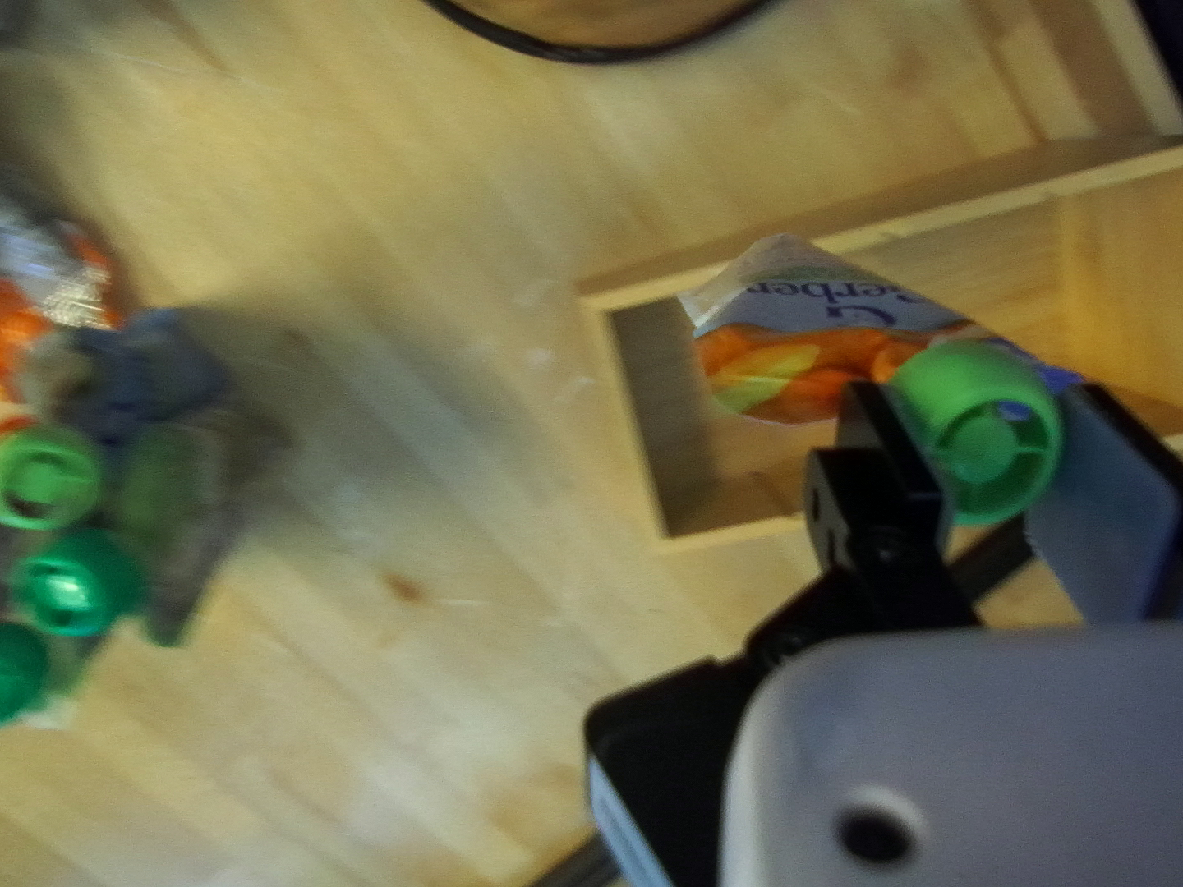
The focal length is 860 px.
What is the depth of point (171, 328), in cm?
37.0
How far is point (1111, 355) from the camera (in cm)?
42.7
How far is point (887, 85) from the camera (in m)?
0.414
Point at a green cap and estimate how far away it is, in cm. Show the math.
Pixel: (976, 395)
Opposite edges: (948, 341), (1026, 507)
Apparent size = √((1026 - 948)² + (507 - 341)²) = 183 px
Real size ≈ 3.3 cm
Depth = focal length · real size / apparent size = 860 · 3.3 / 183 = 15.5 cm
